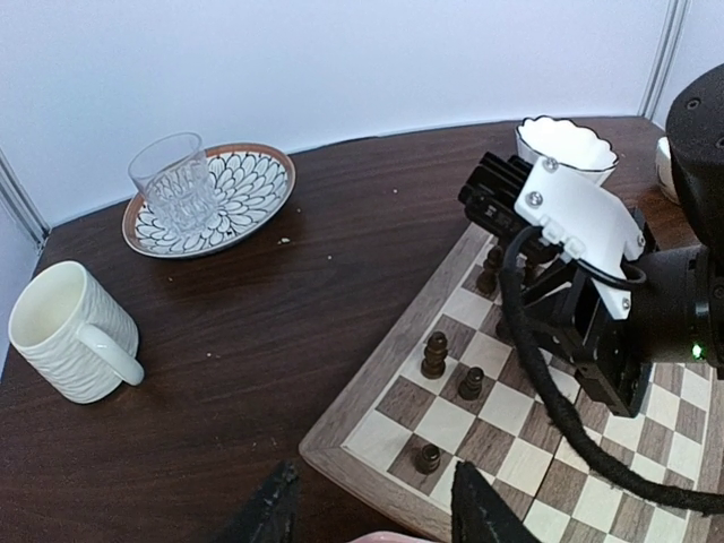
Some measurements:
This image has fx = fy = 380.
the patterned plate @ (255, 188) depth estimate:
42.9 cm.
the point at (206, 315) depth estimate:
32.3 cm.
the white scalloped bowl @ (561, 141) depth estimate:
46.7 cm.
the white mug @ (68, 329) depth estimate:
21.7 cm.
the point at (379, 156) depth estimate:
48.0 cm.
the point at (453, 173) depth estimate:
44.9 cm.
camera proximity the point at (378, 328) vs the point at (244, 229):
The point at (378, 328).
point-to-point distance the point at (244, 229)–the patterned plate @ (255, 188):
7.4 cm.
